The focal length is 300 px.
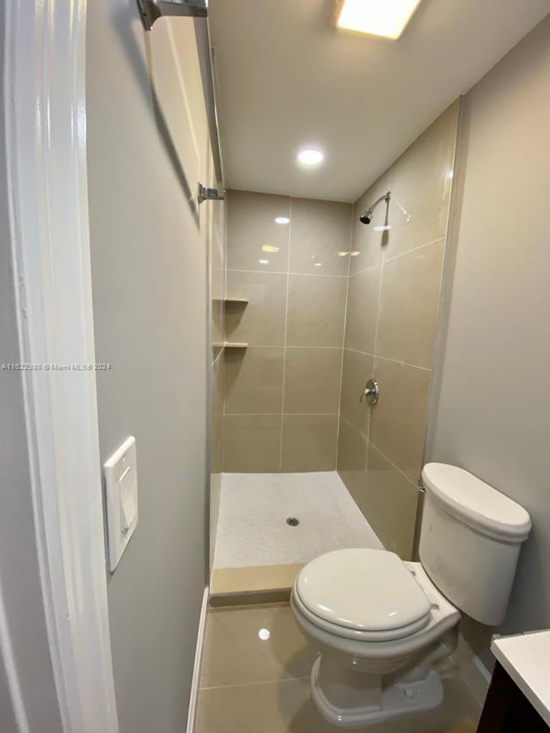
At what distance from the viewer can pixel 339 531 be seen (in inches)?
75.7

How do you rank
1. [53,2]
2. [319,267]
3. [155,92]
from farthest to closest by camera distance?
[319,267]
[155,92]
[53,2]

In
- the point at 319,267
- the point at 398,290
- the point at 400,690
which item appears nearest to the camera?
the point at 400,690

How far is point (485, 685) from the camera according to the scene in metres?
1.08

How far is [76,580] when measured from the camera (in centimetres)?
27

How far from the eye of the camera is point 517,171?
3.27 feet

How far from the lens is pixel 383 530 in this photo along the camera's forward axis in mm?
1777

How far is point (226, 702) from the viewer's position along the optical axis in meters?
1.09

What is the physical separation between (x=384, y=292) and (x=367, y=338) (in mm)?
340

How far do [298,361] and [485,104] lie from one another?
1.71 metres

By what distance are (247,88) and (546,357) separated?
4.84 ft

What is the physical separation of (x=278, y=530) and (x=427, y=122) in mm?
2359

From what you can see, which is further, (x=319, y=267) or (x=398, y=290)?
(x=319, y=267)

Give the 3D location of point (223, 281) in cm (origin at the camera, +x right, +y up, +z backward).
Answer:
(-36, 59, -207)

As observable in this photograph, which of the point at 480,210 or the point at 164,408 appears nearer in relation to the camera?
the point at 164,408

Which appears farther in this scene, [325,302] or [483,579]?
[325,302]

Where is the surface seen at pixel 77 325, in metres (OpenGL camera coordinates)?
(-0.17, 0.04, -0.26)

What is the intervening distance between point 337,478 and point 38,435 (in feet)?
8.36

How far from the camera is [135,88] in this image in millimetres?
414

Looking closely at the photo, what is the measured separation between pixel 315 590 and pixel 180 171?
1.33 meters

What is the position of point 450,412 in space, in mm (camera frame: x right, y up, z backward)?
(750, -194, -1266)

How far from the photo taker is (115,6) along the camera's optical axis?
35cm

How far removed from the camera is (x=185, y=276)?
2.57 feet
